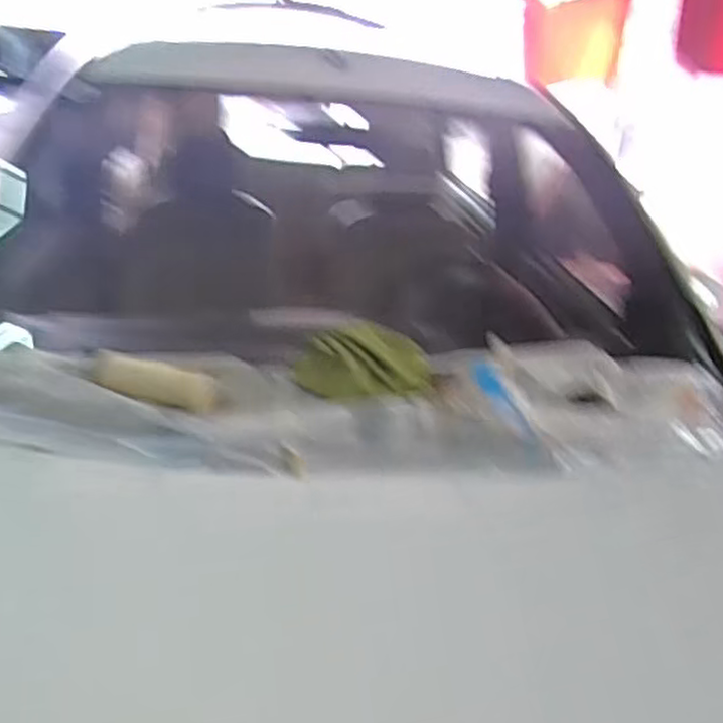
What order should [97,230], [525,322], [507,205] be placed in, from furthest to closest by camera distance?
[507,205]
[97,230]
[525,322]

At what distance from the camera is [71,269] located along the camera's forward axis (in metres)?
2.195

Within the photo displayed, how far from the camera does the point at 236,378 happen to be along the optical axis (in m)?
1.052

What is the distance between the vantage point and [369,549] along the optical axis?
0.936m

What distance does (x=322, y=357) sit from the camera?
1031mm

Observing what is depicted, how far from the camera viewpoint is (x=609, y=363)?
1.200 metres

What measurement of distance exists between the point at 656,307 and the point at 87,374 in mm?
1093

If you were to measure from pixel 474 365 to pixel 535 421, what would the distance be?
0.482 ft

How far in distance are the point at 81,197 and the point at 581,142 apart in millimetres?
1480

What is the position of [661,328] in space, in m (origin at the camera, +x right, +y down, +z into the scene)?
(0.605, -0.066, 1.441)

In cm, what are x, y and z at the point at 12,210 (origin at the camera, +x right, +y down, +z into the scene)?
(-88.6, -38.2, 181.2)

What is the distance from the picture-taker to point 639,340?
149.0 centimetres

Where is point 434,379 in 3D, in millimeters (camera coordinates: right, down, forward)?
(109, 26, 1061)

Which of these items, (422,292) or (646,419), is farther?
(422,292)

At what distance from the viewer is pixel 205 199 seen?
7.478ft

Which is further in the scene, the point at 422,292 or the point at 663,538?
the point at 422,292

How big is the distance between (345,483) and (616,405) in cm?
48.9

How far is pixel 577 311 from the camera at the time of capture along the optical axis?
1.961 m

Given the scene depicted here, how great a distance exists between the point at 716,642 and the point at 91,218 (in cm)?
198.8

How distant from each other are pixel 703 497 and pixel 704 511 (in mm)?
20

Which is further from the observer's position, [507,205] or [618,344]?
[507,205]

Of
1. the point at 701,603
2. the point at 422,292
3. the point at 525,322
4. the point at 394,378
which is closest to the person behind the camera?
the point at 394,378

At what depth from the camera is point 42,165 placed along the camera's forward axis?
2164mm
